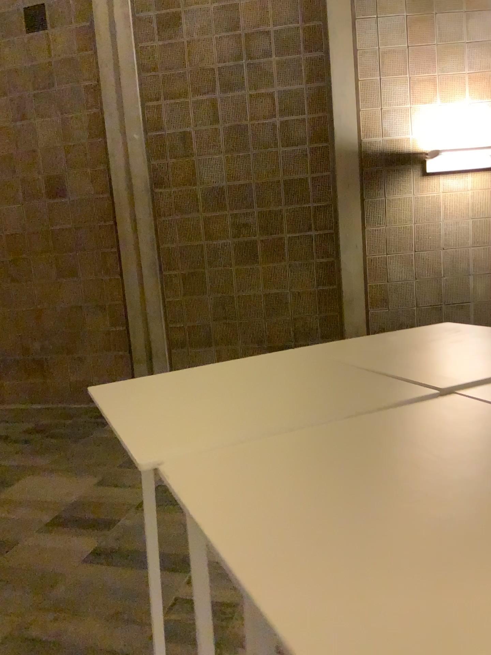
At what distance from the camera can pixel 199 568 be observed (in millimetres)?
1174

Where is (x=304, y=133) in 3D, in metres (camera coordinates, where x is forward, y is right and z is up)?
(4.83, 0.53, 1.66)

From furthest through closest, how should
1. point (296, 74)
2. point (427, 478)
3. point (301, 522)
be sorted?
point (296, 74), point (427, 478), point (301, 522)

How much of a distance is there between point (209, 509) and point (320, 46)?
4.86 m

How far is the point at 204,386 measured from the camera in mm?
1277

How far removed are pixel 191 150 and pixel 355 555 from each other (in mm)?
4800

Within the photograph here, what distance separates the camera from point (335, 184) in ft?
15.9

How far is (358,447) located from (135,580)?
2074 millimetres

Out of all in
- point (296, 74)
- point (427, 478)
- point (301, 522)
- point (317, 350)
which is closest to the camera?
point (301, 522)

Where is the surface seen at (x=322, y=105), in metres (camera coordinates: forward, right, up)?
(4.77, 0.68, 1.89)

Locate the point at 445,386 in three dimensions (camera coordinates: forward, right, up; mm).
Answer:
(1094, 404, -133)

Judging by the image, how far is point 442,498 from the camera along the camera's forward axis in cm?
65

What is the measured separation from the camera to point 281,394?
1.14 meters

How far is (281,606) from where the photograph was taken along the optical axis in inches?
19.3

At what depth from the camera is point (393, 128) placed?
16.1 feet

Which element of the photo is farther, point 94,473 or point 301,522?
point 94,473

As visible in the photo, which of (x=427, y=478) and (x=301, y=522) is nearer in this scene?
(x=301, y=522)

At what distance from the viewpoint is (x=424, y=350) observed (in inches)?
56.0

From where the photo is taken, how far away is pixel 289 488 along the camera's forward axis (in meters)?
0.71

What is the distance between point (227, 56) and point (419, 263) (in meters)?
2.53

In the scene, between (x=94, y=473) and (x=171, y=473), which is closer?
(x=171, y=473)

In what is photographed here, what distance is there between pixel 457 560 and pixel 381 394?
0.57 m

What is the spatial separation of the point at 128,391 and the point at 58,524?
2.22 metres
